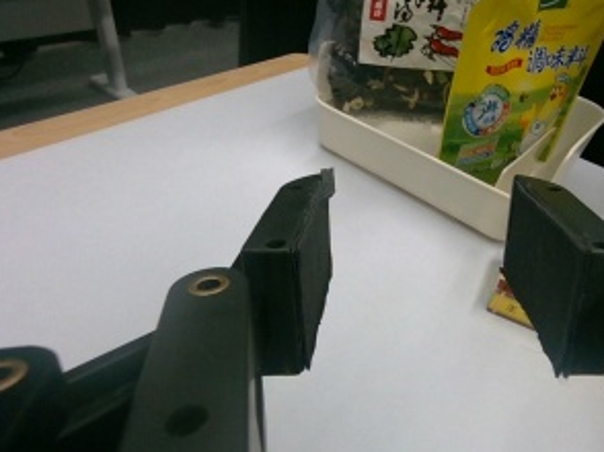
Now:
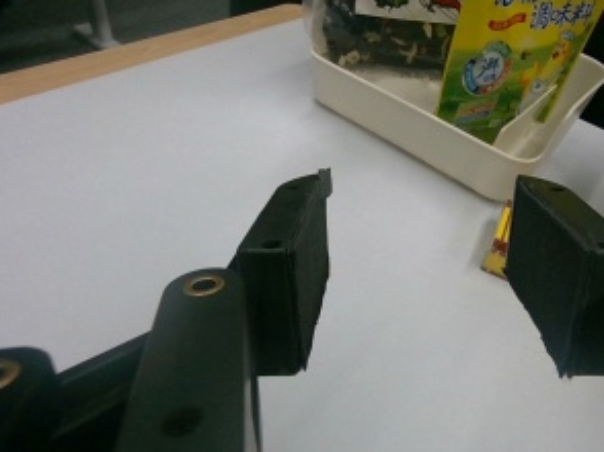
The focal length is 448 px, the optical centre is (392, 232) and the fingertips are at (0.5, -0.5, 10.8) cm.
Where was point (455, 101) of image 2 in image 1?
[456, 143]
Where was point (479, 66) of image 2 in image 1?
[479, 109]
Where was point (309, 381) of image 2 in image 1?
[321, 403]
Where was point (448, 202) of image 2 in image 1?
[453, 243]
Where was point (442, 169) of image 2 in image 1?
[446, 210]
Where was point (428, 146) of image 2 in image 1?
[431, 187]
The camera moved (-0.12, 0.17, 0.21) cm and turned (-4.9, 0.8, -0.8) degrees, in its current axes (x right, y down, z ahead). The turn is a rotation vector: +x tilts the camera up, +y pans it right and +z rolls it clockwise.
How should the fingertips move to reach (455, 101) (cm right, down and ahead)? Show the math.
In image 1: (456, 143)
Lens distortion: small
Without the rotation = (456, 143) rotated by (4.9, -0.8, 0.8) degrees = (452, 103)
Parallax in x = 452 - 455 = -3 px, too small to triangulate
Depth by eye ≈ 34.2 cm
Right of the camera = (x - centre x) · depth / focal length = (455 - 392) · 34.2 / 448 = 4.8 cm
Down from the camera = (y - centre y) · depth / focal length = (101 - 232) · 34.2 / 448 = -10.0 cm
Offset = (right, down, depth) - fingertips = (4.8, -10.0, 34.2) - (0.5, -0.5, 10.8) = (4.3, -9.5, 23.4) cm
Would closing now pinch that exact spot? no
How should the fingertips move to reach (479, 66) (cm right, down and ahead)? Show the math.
In image 1: (479, 109)
Lens distortion: small
Without the rotation = (479, 109) rotated by (4.9, -0.8, 0.8) degrees = (477, 68)
Parallax in x = 477 - 479 = -2 px, too small to triangulate
Depth by eye ≈ 32.5 cm
Right of the camera = (x - centre x) · depth / focal length = (479 - 392) · 32.5 / 448 = 6.3 cm
Down from the camera = (y - centre y) · depth / focal length = (66 - 232) · 32.5 / 448 = -12.0 cm
Offset = (right, down, depth) - fingertips = (6.3, -12.0, 32.5) - (0.5, -0.5, 10.8) = (5.8, -11.5, 21.7) cm
Would closing now pinch that exact spot? no
